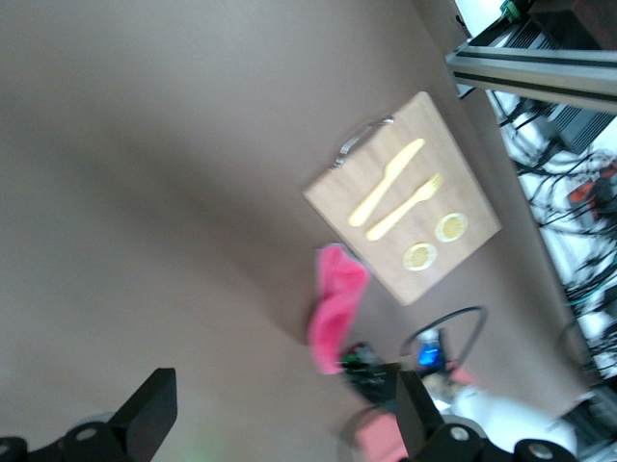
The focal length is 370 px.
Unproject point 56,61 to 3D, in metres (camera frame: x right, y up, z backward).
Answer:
(-0.293, 0.200, -0.425)

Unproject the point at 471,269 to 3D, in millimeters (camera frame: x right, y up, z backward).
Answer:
(328, -69, -761)

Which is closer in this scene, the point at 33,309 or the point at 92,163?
the point at 92,163

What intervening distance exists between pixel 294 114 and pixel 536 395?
107.4 centimetres

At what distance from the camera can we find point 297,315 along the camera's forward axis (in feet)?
2.265

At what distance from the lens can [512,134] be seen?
0.644 metres

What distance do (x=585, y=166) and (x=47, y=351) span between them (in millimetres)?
1016

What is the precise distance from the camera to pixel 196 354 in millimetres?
668

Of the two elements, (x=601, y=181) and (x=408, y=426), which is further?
(x=601, y=181)

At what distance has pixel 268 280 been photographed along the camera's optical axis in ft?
2.091

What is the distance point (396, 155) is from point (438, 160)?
7.9cm

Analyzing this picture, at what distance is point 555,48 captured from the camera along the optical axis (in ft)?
1.753

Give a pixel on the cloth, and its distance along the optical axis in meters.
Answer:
(334, 307), 0.693 meters

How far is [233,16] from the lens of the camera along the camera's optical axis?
0.452m

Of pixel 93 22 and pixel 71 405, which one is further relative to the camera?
pixel 71 405

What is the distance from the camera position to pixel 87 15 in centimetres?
41.4

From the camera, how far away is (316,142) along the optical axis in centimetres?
55.2

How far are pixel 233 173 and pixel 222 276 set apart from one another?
17.5 centimetres
